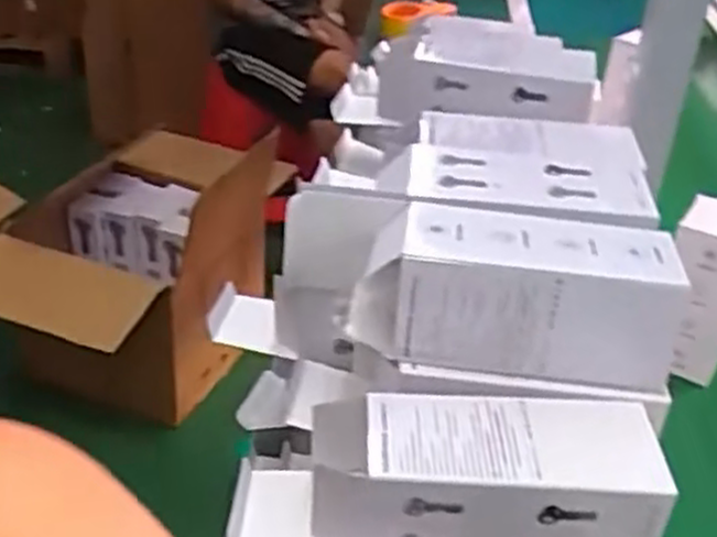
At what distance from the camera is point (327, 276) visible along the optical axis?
58.6 centimetres

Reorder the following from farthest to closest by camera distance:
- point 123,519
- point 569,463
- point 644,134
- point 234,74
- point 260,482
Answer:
point 234,74 → point 644,134 → point 260,482 → point 569,463 → point 123,519

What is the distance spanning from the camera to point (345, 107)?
0.904m

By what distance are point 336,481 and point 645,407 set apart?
0.627 feet

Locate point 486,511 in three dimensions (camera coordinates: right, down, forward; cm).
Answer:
(6.8, 12.9, 46.7)

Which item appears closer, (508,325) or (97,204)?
(508,325)

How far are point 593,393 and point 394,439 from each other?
0.415 ft

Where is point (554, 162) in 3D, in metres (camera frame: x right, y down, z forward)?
(0.138, -0.075, 0.618)

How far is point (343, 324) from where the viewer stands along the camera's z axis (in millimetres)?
535

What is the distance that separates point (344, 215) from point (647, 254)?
7.40 inches

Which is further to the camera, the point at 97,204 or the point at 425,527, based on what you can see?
the point at 97,204

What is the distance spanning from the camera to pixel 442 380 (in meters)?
0.528

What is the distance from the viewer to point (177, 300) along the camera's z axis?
1.741 meters

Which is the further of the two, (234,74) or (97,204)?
(234,74)

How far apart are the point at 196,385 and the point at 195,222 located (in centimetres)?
33.6

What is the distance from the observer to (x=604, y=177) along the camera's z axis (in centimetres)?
60.1

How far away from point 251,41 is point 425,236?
1858 millimetres

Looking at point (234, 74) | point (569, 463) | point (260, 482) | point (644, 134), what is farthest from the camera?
point (234, 74)

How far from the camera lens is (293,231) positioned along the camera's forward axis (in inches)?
22.69

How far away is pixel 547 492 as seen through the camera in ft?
1.513

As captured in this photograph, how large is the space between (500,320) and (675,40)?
393 millimetres

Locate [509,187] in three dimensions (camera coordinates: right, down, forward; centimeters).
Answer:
(10.1, -5.4, 58.8)

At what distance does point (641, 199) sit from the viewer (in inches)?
22.75
